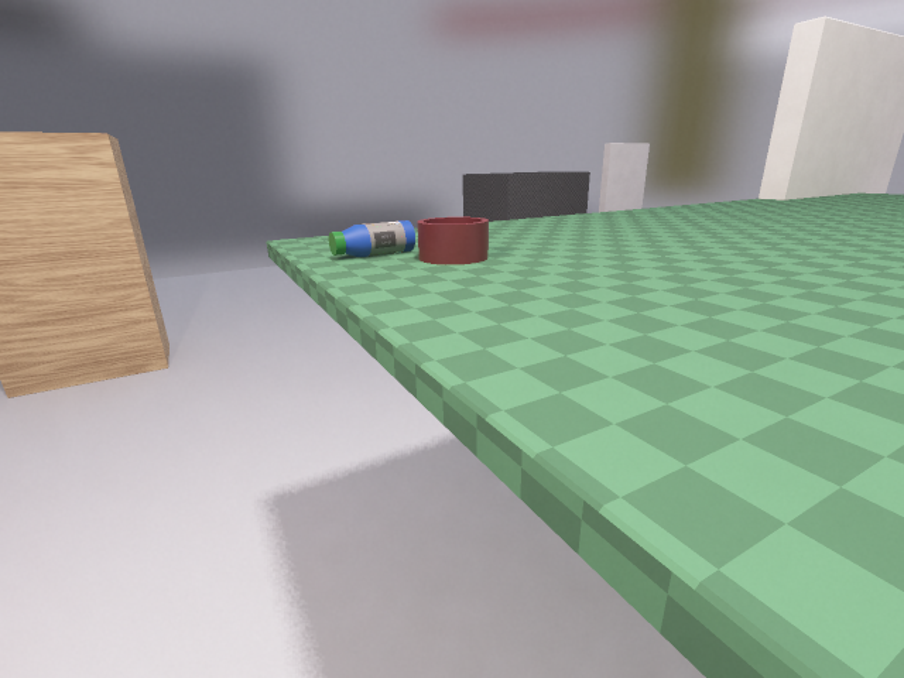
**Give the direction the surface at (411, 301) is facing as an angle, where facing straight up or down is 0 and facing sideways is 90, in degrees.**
0°

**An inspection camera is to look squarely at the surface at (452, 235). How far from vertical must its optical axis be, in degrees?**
90°

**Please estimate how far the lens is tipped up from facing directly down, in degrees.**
69°

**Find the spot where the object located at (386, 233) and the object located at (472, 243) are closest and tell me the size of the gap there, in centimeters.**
2.1 cm

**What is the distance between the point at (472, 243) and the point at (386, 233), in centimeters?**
12.7 cm

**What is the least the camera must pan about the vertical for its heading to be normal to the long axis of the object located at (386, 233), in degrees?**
32°

